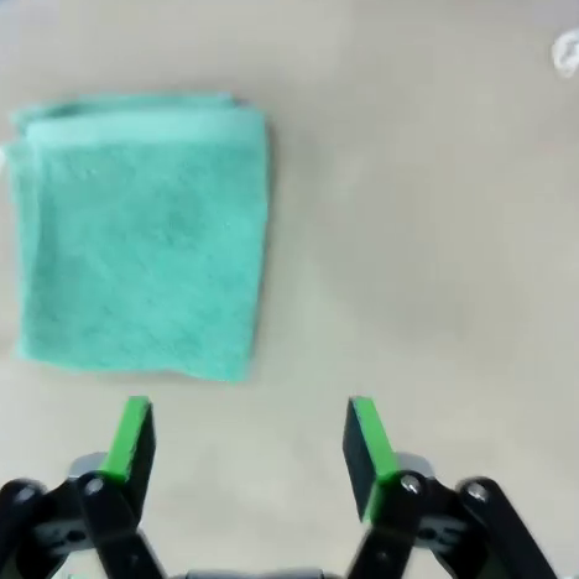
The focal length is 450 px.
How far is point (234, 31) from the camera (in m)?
0.247
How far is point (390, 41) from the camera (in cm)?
23.0
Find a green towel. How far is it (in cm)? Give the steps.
Pixel: (140, 192)
Edge pixels: (137, 95), (137, 370)
Apparent span = 370 − 95 = 275 px
Actual span ≈ 18.2 cm
Distance = focal length × actual span / apparent span = 450 × 18.2 / 275 = 29.8 cm
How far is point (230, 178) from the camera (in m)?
0.269
